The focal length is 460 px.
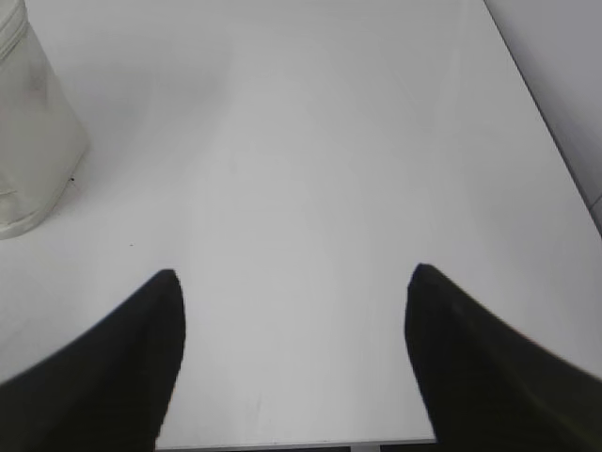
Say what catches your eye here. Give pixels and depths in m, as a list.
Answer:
- bag (28, 140): 0.322 m

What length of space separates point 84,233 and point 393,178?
0.248 metres

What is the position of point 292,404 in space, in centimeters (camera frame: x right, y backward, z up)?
(-0.7, -28.3, -11.9)

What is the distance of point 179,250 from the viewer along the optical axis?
338mm

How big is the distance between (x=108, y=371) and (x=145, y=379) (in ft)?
0.059

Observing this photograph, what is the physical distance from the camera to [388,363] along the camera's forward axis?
0.996 feet

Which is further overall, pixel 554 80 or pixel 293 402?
pixel 554 80

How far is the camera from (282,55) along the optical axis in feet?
1.573

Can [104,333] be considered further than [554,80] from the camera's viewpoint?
No

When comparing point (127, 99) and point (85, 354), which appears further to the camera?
point (127, 99)

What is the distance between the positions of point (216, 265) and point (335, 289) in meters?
0.087

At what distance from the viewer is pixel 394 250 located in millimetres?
353

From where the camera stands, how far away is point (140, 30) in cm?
48.4

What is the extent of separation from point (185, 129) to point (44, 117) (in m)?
0.111

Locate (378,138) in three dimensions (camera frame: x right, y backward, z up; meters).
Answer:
(0.068, -0.419, 0.064)

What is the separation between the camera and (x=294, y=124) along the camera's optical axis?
421 mm

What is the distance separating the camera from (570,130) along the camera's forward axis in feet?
1.556

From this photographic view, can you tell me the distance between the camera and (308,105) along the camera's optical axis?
0.437 meters
